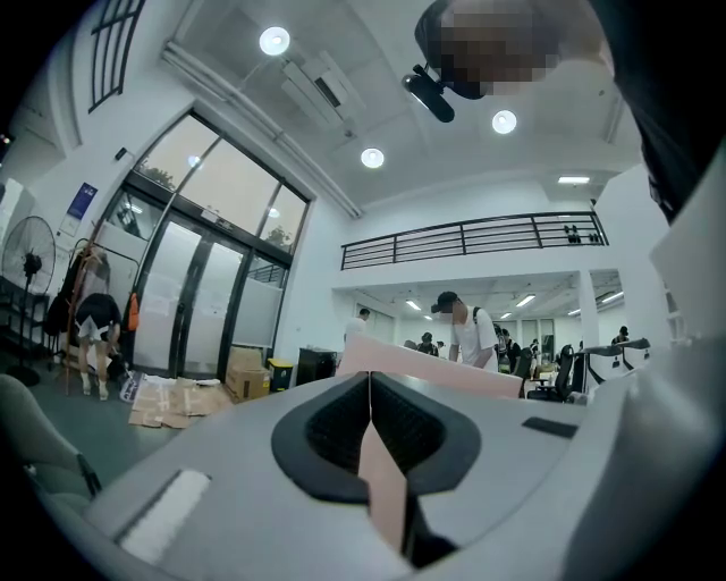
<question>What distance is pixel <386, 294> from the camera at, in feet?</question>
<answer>15.5</answer>
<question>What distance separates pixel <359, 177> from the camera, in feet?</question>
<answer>14.1</answer>
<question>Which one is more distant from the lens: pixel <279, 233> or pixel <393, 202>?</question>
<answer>pixel <393, 202></answer>
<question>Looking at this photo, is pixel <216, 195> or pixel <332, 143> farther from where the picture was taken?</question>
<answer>pixel <332, 143></answer>
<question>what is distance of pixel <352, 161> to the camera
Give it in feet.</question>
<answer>12.6</answer>
